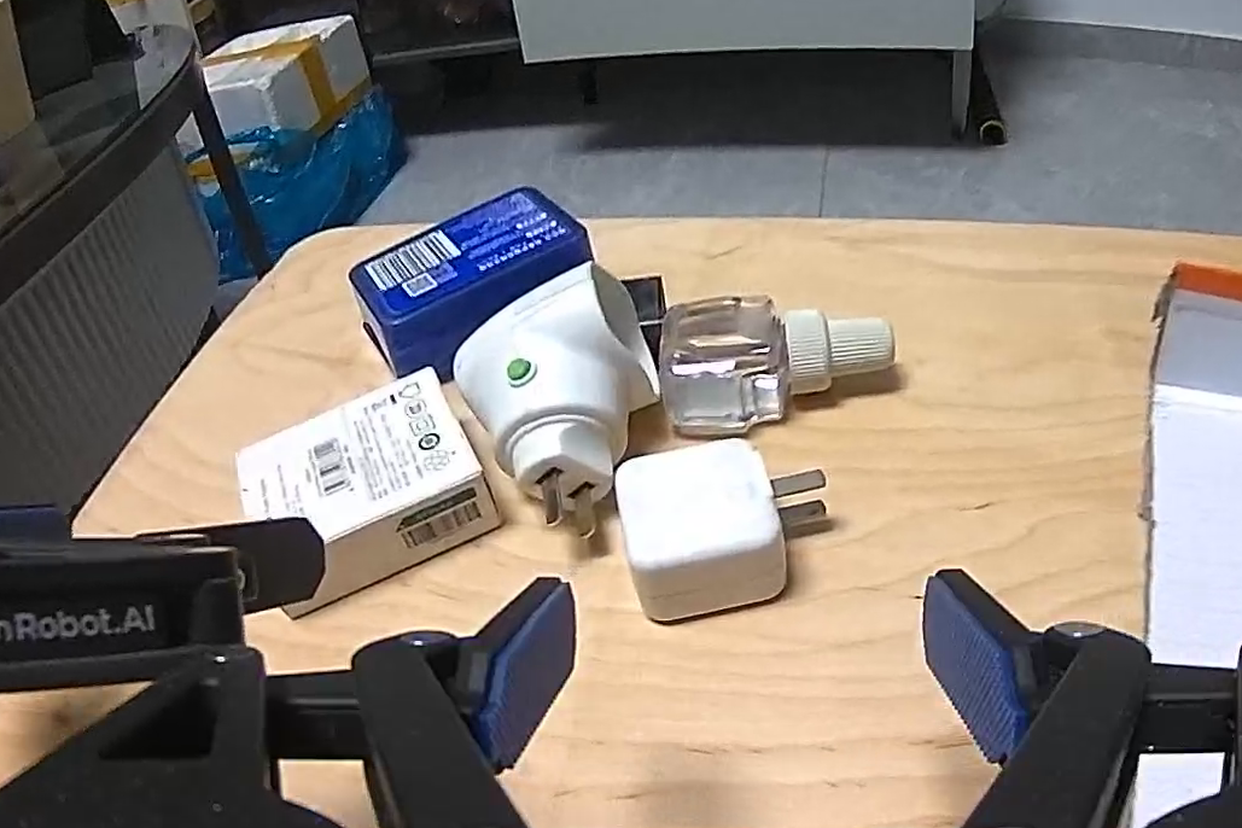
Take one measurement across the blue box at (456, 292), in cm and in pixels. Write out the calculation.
Actual span ~ 8.9 cm
Edges: (371, 335), (584, 229)
Span in pixels = sqrt((584 - 371)**2 + (335 - 229)**2) = 238 px
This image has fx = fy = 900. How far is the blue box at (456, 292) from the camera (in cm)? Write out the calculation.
Depth = focal length * actual span / span in pixels = 900 * 8.9 / 238 = 33.7 cm
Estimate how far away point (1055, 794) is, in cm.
6.4
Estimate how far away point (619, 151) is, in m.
1.288
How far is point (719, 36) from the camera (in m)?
1.085
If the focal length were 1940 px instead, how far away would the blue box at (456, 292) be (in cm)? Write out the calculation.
Depth = focal length * actual span / span in pixels = 1940 * 8.9 / 238 = 72.5 cm
